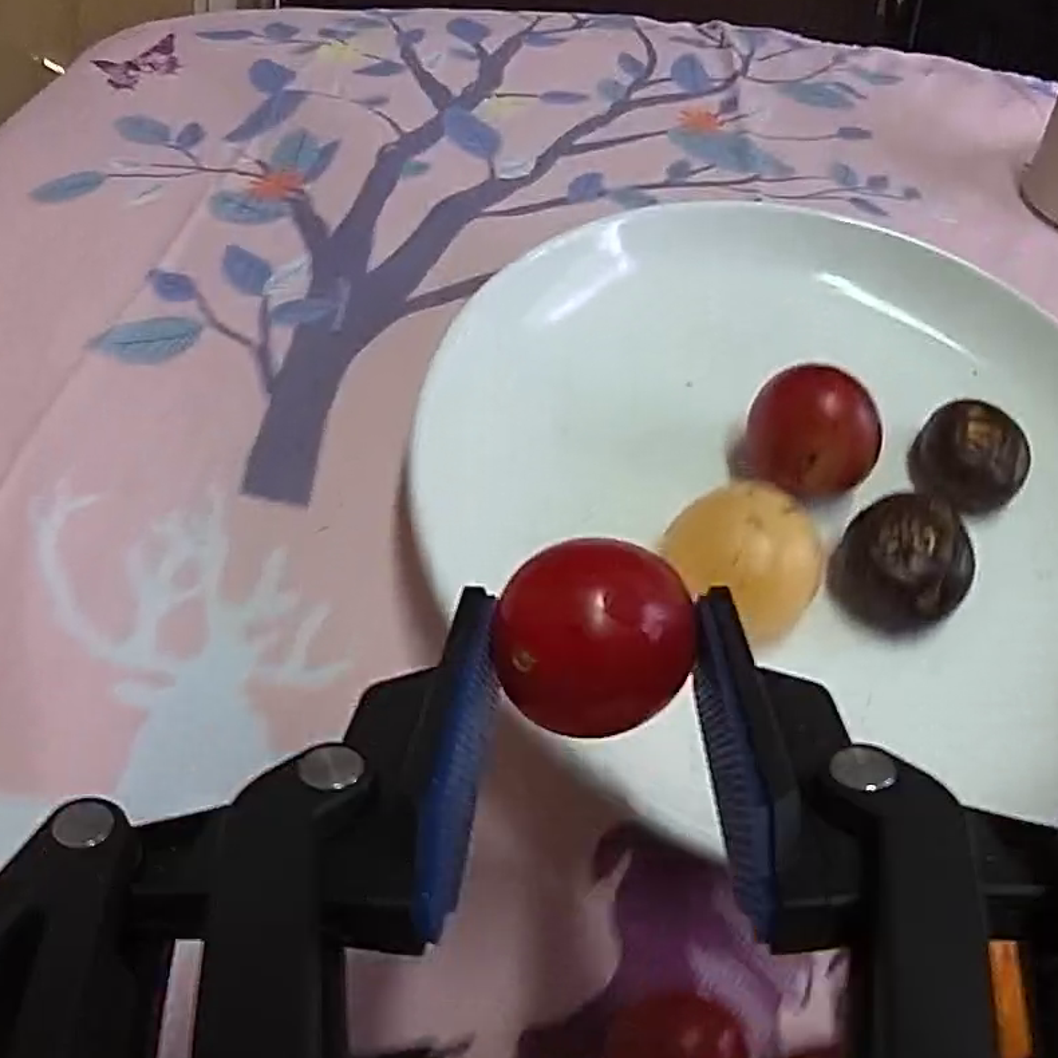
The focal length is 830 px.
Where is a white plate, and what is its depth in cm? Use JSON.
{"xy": [606, 336], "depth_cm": 28.5}
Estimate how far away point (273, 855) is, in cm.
6.4
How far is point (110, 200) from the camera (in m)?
0.330
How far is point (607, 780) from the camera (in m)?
0.157
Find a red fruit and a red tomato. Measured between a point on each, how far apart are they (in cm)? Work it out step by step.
Red fruit: at (814, 427), depth ≈ 23.1 cm
Red tomato: at (592, 635), depth ≈ 10.6 cm
Difference across the image ≈ 6.9 cm
Depth difference = 23.1 − 10.6 = 12.5 cm
Total distance = √(difference across the image² + depth difference²) = √(6.9² + 12.5²) = 14.3 cm
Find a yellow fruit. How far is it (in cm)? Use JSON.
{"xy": [741, 552], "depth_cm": 20.1}
